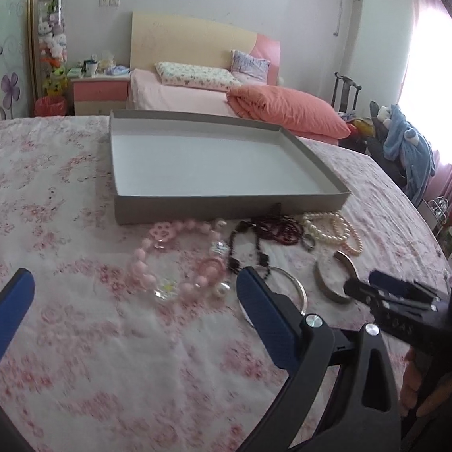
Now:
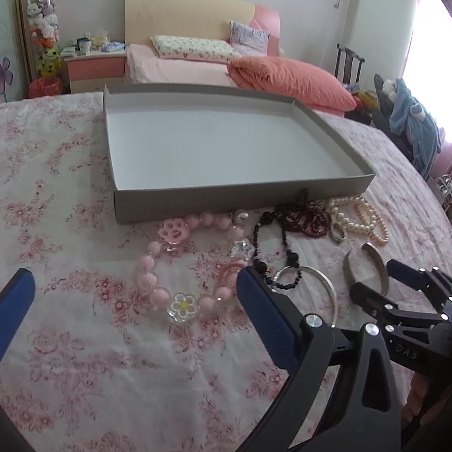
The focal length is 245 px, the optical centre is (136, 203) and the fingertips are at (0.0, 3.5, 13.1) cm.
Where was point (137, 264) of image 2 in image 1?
[131, 256]
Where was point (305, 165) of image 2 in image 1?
[284, 185]
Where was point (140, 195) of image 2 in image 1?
[137, 200]
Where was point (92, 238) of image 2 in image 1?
[95, 234]
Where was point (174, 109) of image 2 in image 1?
[170, 134]
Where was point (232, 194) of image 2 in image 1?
[215, 204]
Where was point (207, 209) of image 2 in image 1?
[192, 217]
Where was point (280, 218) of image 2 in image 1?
[255, 227]
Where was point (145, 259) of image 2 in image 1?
[138, 251]
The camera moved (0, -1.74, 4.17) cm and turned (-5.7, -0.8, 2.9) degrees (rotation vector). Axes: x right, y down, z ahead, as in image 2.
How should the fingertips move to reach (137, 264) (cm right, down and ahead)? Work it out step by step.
In image 1: (131, 256)
Lens distortion: small
Without the rotation = (131, 256) rotated by (5.7, 0.8, -2.9) degrees = (137, 231)
Disparity in y = 231 - 264 = -33 px
Pixels from centre = 231 - 203 = 28 px
Depth = (focal length * move down - pixels from centre * move ahead) / disparity = (245 * (-1.74) - 28 * 4.17) / (-33) = (-426.3 - 116.76) / (-33) = -543.06 / (-33) = 16.5 cm
Right of the camera = (x - centre x) * depth / focal length = (137 - 136) * 16.5 / 245 = 0.1 cm
Down from the camera = (y - centre y) * depth / focal length = (264 - 203) * 16.5 / 245 = 4.1 cm
Offset = (right, down, depth) - fingertips = (0.1, 4.1, 16.5) - (0.0, 3.5, 13.1) = (0.1, 0.6, 3.4) cm
Between the fingers? no
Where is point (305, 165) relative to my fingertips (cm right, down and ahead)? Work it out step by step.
In image 1: (284, 185)
Lens distortion: too large to triangulate
Depth by eye: about 24.6 cm
Right of the camera: about 20.8 cm
Down from the camera: about -4.6 cm
Offset = (right, down, depth) - fingertips = (20.8, -4.6, 24.6) - (0.0, 3.5, 13.1) = (20.8, -8.1, 11.5) cm
Between the fingers? no
